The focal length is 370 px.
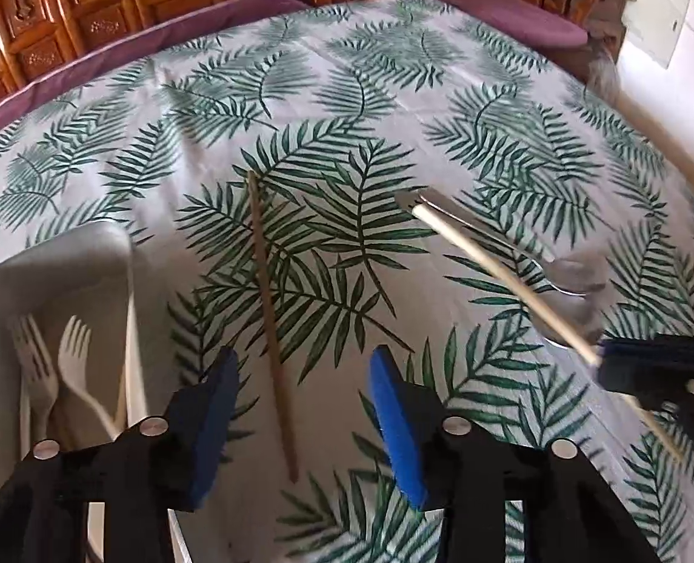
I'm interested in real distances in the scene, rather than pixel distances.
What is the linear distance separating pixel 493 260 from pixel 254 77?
0.303 meters

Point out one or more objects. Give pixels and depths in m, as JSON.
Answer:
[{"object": "brown chopstick", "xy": [269, 316], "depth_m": 0.203}]

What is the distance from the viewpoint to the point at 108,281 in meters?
0.200

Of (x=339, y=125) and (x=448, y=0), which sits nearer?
(x=339, y=125)

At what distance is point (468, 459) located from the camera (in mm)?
71

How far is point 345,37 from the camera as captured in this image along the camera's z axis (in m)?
0.404

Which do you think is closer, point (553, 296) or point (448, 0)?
point (553, 296)

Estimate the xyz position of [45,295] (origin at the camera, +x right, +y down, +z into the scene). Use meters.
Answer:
(-0.192, 0.012, 0.182)

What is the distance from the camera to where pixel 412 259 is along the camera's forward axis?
0.739 ft

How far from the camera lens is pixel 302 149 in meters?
0.278

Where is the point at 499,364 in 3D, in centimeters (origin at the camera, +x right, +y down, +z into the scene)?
(8.5, 4.6, 19.1)

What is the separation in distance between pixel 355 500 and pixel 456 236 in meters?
0.163

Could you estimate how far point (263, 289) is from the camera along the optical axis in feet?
0.697

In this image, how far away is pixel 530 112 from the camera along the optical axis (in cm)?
32.1

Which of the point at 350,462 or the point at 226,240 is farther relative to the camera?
the point at 226,240

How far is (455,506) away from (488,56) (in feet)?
1.622

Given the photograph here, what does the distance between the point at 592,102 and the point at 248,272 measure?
1.485ft

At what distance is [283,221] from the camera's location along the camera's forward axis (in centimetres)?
23.9
